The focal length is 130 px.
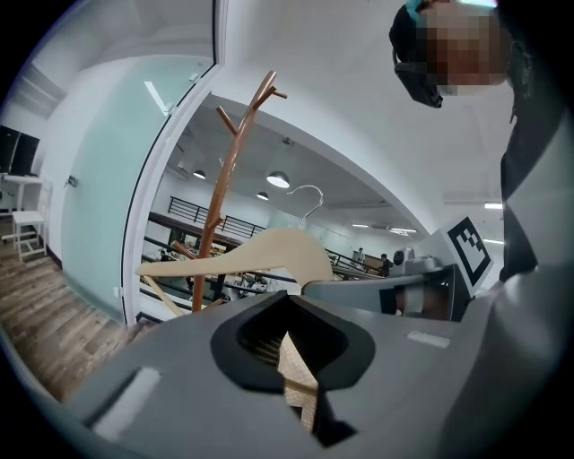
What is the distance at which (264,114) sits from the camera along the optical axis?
106.1cm

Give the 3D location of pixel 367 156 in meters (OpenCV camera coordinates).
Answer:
(1.043, -0.937, 1.493)

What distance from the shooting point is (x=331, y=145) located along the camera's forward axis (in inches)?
50.80

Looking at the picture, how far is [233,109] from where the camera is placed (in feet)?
3.429

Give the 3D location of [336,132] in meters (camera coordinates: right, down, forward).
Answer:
(0.571, -1.109, 1.318)

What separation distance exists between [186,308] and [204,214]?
6.528 metres

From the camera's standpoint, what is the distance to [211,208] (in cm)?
33.4

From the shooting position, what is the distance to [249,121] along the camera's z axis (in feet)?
1.083

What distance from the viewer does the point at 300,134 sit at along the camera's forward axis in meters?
1.243

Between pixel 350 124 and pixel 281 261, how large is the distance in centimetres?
201.2

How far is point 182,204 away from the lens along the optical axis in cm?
593.0

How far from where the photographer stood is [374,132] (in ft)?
4.961

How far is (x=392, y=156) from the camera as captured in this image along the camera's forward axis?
1.689 metres

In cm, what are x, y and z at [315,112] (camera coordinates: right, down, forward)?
(31.0, -128.5, 121.5)
